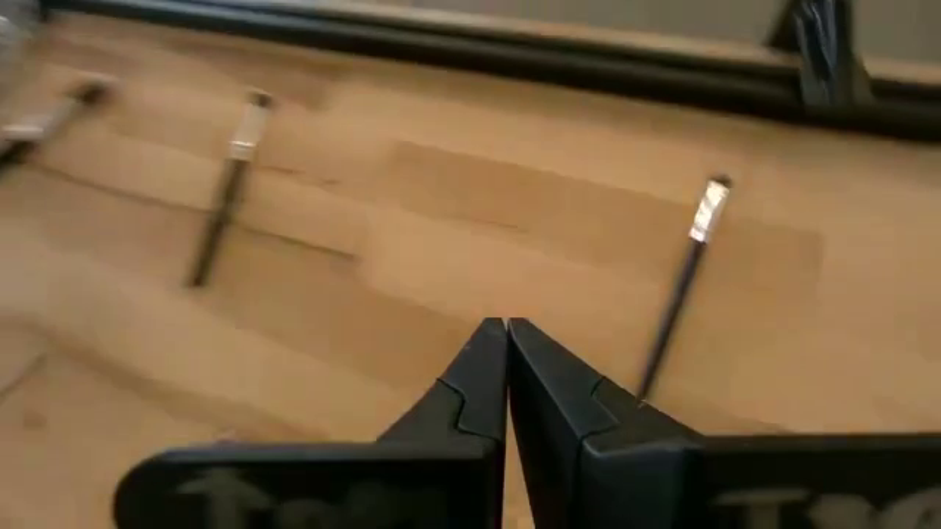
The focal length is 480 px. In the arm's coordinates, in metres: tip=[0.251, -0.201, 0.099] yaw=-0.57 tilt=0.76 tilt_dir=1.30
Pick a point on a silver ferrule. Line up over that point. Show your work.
Silver ferrule: pixel (716, 190)
Going straight down, the gripper lands at: (559, 390)
Offset right in the image ≈ 0.079 m
Offset up in the image ≈ 0.090 m
Image right, in the arm's axes = (cos(yaw), sin(yaw)) = (cos(-0.57), sin(-0.57)) = (0.842, -0.540)
Image up, in the arm's axes = (-sin(yaw), cos(yaw)) = (0.540, 0.842)
Move = offset right · image right + offset up · image up = 0.079 · (0.842, -0.540) + 0.090 · (0.540, 0.842) = (0.115, 0.033) m
Goal = tip + move = (0.251, -0.201) + (0.115, 0.033) = (0.366, -0.168) m
Length of the move = √(0.115² + 0.033²) = 0.120 m
Already lined up (within 0.02 m)? 0.120 ≥ 0.02, so no
